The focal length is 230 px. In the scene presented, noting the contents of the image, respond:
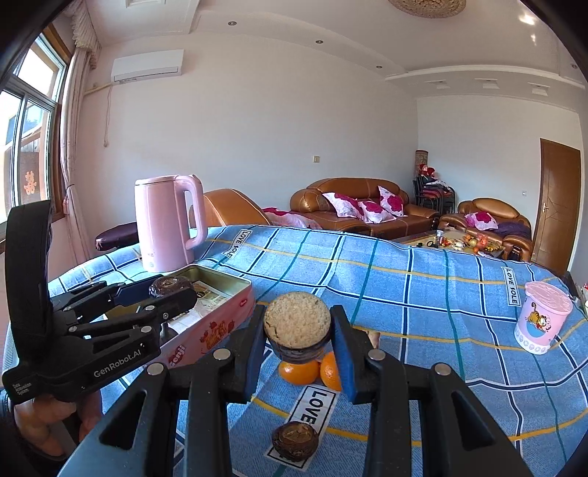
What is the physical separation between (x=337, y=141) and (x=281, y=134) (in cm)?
85.6

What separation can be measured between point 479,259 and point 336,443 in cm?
42.8

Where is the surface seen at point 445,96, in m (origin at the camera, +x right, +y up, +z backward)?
(2.865, 2.995, -2.821)

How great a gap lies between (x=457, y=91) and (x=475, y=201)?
83.31 inches

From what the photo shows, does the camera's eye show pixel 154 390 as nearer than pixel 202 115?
Yes

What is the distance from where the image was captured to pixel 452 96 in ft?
8.88

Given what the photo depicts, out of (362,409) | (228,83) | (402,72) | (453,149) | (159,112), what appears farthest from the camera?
(453,149)

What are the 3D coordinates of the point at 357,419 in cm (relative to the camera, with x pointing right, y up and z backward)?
(5.6, -15.5, -16.1)

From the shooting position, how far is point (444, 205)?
3163 mm

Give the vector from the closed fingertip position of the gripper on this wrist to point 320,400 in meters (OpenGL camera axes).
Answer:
(0.022, -0.108, -0.057)

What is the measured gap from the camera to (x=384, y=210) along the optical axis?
262.2cm

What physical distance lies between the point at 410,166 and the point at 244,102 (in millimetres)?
3208

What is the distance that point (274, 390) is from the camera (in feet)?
0.65

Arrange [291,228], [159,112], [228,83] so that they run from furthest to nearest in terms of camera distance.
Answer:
[228,83] > [159,112] > [291,228]

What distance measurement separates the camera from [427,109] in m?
3.25

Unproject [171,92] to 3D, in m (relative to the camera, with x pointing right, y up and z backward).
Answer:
(-1.293, 1.659, -1.628)

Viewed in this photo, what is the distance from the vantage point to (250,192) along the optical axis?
244.3 centimetres

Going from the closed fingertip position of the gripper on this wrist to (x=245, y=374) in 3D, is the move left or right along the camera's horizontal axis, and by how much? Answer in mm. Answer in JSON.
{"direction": "left", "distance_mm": 19}

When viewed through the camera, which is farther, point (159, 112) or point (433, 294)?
point (159, 112)

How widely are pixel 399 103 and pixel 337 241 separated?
4.25m

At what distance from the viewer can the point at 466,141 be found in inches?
110.99

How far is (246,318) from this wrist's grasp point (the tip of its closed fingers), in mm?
205

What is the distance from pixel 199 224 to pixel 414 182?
13.362 feet

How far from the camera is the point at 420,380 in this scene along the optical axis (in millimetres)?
63

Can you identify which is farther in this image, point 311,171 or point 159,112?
point 311,171

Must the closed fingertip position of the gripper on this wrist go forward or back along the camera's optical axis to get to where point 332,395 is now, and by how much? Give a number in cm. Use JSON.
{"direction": "forward", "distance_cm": 6.2}

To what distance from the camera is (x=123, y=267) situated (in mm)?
444
